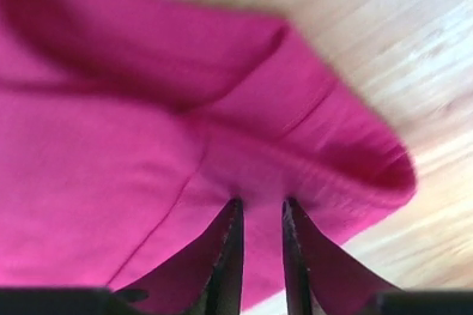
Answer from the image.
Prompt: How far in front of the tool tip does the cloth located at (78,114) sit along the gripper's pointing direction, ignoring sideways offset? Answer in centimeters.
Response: 1.3 centimeters

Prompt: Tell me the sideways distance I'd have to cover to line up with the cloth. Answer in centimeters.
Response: left 5.3 centimeters

